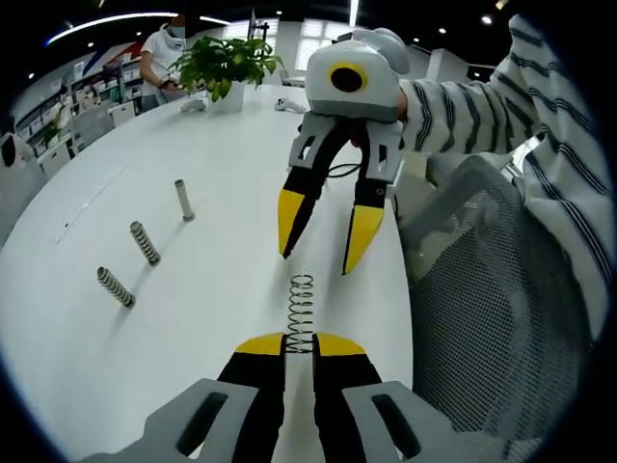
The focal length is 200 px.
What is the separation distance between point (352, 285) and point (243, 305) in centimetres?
11.4

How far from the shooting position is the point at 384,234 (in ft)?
0.887

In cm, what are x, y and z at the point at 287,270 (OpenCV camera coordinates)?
(-1.6, 3.3, 21.2)

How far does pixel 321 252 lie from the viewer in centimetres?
23.5

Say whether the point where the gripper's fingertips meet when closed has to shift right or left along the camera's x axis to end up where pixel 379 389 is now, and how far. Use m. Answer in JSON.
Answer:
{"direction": "right", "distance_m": 0.022}

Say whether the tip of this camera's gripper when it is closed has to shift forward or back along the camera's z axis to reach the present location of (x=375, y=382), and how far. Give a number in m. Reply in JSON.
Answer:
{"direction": "back", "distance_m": 0.058}

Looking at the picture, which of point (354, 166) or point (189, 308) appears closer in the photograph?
point (189, 308)

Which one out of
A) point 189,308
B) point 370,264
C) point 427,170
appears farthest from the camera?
point 427,170

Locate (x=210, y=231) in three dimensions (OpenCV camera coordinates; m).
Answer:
(-0.113, -0.009, 0.232)

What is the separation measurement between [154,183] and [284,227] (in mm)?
304

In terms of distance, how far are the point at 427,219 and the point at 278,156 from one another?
298 mm

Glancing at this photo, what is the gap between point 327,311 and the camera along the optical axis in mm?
186

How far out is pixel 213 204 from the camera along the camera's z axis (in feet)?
0.876

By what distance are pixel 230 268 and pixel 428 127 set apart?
293mm

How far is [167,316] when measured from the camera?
15.4 centimetres

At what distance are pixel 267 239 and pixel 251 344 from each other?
6.28 inches

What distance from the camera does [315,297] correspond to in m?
0.195

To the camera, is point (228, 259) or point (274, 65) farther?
point (274, 65)

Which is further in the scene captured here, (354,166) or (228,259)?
(354,166)

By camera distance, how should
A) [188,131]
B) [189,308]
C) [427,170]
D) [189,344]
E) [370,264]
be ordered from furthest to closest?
[427,170] > [188,131] > [370,264] > [189,308] > [189,344]

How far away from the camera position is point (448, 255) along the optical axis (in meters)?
0.215

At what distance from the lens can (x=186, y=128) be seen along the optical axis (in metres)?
0.490

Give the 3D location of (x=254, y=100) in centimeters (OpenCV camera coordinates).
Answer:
(-24.3, -68.8, 81.9)

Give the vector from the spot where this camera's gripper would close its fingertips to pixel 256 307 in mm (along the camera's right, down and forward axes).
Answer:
(-47, 5, 64)

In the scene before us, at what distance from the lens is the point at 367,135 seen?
0.478 feet

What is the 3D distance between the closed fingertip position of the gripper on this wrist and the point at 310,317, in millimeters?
66

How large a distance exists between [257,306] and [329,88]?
0.196 m
